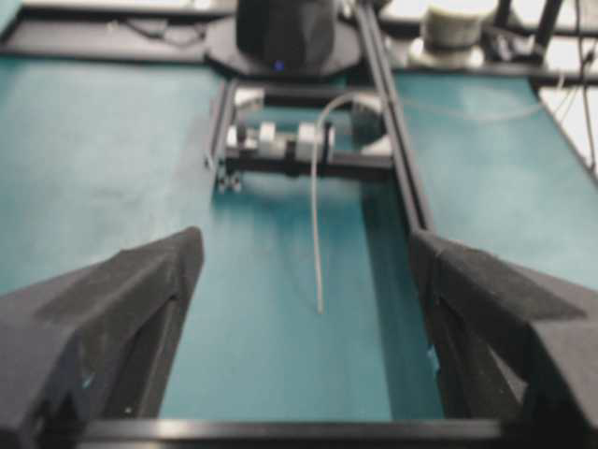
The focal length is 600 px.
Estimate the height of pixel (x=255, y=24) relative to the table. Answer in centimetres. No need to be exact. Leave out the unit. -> 7
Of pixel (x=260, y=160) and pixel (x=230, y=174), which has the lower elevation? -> pixel (x=230, y=174)
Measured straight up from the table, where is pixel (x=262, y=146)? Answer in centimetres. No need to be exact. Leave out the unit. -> 6
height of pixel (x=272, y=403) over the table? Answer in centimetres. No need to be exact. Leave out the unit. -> 0
